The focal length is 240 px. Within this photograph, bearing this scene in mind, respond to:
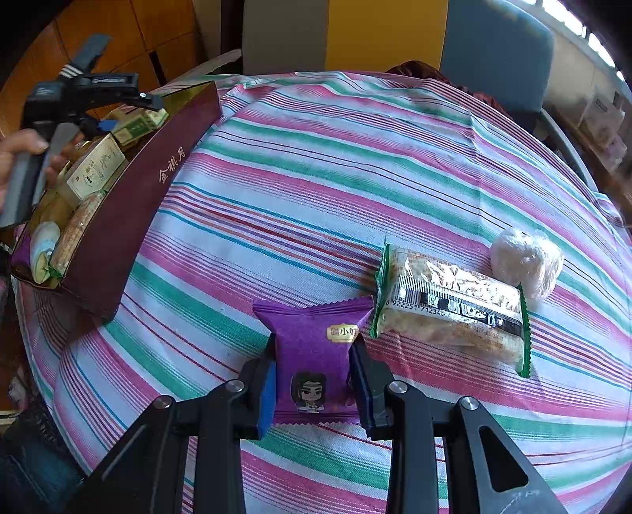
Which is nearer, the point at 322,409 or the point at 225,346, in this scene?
the point at 322,409

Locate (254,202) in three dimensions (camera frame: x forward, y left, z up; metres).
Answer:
(0.170, 0.044, 0.055)

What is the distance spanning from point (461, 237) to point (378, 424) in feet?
0.479

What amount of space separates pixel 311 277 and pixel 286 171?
9.9cm

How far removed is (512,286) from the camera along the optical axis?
0.371 feet

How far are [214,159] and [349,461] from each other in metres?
0.248

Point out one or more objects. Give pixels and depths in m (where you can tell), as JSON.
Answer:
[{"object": "purple foil packet", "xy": [314, 356], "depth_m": 0.094}, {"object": "clear-wrapped cracker pack", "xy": [446, 308]}, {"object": "maroon cardboard box", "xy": [130, 206], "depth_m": 0.135}]

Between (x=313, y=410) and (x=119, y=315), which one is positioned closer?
(x=313, y=410)

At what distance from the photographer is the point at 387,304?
111 millimetres

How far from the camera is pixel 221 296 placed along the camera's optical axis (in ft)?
0.454

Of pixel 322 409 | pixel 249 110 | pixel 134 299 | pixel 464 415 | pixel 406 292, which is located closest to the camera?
pixel 464 415

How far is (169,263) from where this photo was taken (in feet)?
0.486

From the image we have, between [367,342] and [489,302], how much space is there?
2.84 inches

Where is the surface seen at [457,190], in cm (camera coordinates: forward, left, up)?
(17.5, -12.3, 7.5)

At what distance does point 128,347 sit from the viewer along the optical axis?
12.1 centimetres

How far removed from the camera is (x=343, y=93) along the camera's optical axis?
0.251 meters

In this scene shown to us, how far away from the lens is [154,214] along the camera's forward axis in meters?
0.165

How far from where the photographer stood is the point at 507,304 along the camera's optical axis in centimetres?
10.6
